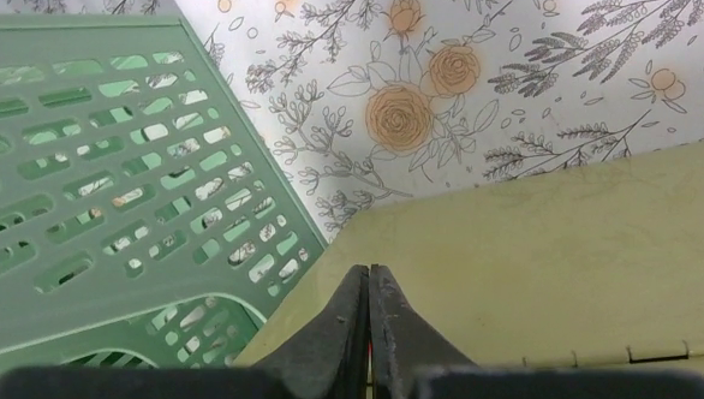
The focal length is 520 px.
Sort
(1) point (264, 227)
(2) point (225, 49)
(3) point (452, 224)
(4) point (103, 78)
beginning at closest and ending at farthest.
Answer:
(4) point (103, 78)
(3) point (452, 224)
(1) point (264, 227)
(2) point (225, 49)

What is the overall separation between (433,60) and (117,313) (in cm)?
19.6

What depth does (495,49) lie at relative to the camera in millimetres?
270

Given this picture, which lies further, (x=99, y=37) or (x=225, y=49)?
(x=225, y=49)

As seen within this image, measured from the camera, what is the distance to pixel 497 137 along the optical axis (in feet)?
0.933

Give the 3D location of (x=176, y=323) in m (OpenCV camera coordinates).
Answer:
(-0.106, 0.075, 0.314)

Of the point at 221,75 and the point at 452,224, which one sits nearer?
the point at 452,224

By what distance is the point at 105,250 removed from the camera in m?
0.196

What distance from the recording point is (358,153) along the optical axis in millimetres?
310

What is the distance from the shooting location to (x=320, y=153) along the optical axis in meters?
0.317

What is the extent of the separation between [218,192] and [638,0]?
0.748 ft

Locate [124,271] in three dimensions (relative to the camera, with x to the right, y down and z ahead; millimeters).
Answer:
(-86, 27, 199)

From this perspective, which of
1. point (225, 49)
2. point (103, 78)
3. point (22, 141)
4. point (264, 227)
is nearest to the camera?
point (22, 141)

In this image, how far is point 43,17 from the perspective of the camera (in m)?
0.221

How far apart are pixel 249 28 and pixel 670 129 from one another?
235 millimetres

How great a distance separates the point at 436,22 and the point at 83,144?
179 mm

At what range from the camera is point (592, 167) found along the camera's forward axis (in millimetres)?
268

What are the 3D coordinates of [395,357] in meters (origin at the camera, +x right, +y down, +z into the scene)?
(0.007, 0.025, 0.080)

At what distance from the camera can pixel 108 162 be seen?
217 mm

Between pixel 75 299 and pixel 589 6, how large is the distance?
25.7cm

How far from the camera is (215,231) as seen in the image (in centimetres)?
25.6

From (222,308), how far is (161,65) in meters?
0.159

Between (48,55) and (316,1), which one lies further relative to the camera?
(316,1)
